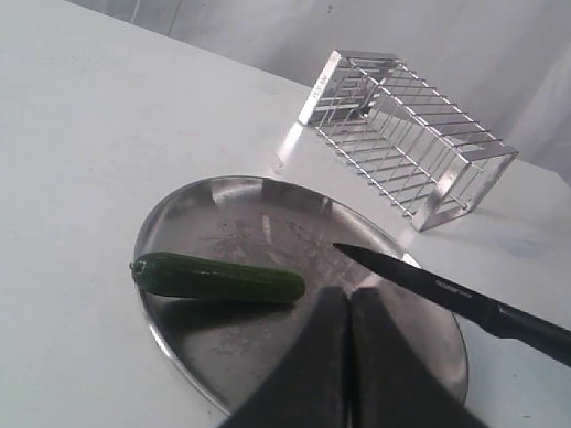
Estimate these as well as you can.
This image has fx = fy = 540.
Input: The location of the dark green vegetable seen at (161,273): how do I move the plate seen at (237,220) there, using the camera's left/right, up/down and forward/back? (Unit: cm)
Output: 2.1 left / 2.2 down / 11.5 back
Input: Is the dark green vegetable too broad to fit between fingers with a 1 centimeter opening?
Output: Yes.
